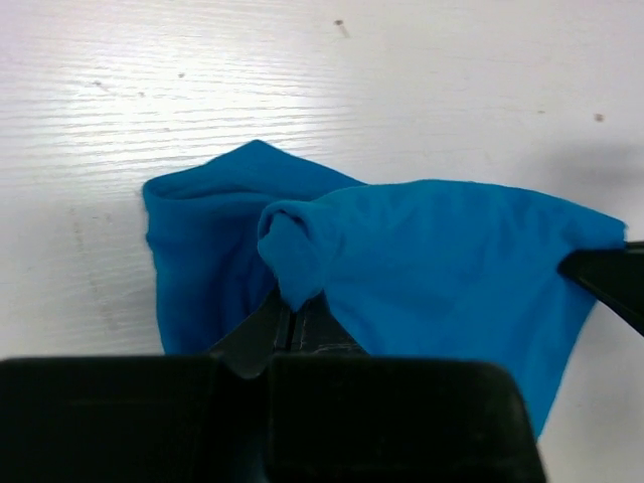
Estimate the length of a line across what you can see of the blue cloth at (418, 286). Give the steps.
Real span: about 25.1 cm
Endpoints: (148, 228), (583, 322)
Apparent span = sqrt((583 - 148)^2 + (322 - 228)^2) = 445 px
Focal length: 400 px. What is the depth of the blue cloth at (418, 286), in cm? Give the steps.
Distance = focal length * real span / apparent span = 400 * 25.1 / 445 = 22.6 cm
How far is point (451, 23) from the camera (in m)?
0.233
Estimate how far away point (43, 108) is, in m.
0.176
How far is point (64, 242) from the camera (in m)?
0.187
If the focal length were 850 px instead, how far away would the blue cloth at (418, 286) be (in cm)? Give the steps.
Distance = focal length * real span / apparent span = 850 * 25.1 / 445 = 47.9 cm
